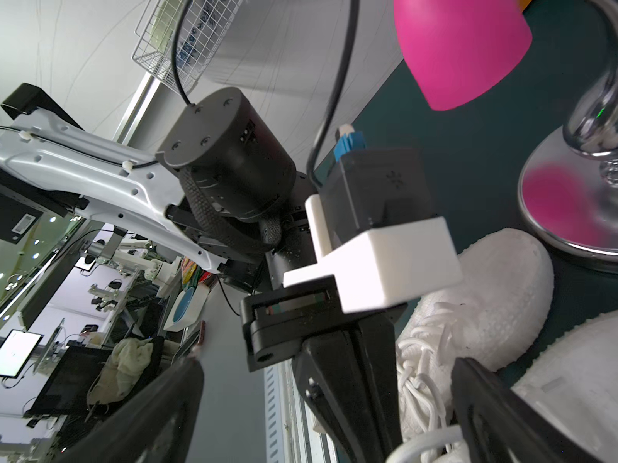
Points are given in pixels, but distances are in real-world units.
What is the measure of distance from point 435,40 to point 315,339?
0.688 ft

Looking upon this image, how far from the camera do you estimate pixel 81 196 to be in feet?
1.10

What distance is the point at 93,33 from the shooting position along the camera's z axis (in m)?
0.53

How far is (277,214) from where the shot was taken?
0.19m

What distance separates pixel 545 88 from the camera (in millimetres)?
305

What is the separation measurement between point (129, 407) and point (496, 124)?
43.3 centimetres

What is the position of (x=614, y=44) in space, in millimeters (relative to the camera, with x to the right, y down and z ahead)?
(166, -95, 133)

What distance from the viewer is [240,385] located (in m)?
0.50

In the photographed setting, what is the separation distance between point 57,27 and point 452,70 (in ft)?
2.39

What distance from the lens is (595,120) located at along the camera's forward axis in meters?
0.16

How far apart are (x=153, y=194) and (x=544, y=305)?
13.70 inches

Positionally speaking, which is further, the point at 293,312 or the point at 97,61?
the point at 97,61

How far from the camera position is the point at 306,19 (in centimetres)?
56.6

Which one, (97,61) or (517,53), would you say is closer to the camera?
(517,53)

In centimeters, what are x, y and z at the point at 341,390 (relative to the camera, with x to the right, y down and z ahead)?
(1.6, 7.1, 12.4)

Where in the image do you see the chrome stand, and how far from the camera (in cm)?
(600, 224), 19.7 cm

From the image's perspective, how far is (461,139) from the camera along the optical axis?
0.37 metres

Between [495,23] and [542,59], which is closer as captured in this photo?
[495,23]
